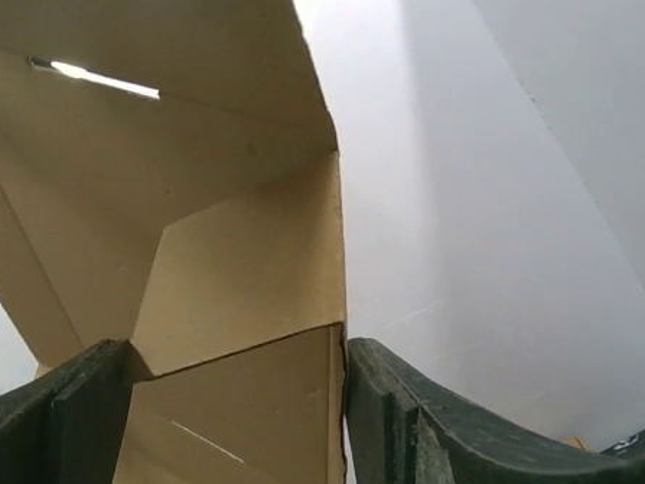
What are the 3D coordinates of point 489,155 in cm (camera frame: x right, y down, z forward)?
(24.9, -12.9, 88.9)

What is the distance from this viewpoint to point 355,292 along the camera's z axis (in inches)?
35.96

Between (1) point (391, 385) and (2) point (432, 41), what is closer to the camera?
(1) point (391, 385)

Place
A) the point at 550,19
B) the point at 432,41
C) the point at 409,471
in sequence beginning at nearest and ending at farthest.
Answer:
the point at 409,471
the point at 550,19
the point at 432,41

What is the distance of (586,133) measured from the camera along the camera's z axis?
0.81 m

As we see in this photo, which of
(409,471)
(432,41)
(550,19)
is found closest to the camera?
(409,471)

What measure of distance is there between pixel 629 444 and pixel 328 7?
795 mm

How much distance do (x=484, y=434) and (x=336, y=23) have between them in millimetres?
880

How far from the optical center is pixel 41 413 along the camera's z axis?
9.6cm

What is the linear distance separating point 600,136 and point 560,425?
0.45m

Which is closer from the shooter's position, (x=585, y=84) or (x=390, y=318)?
(x=585, y=84)

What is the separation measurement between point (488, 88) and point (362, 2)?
0.23 metres

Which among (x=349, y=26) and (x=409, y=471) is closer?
(x=409, y=471)

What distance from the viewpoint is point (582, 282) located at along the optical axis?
0.90m

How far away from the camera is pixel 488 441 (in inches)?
3.04

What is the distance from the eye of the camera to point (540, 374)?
90.8 cm

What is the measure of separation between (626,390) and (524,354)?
16.3 centimetres

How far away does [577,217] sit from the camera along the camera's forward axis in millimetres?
891

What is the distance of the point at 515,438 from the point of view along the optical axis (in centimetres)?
8.0

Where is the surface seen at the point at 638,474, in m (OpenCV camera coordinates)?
(0.025, 0.018, 0.046)

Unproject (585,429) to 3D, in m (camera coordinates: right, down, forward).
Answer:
(0.411, 0.295, 0.910)

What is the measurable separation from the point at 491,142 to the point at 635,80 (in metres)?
0.25

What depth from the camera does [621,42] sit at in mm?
642
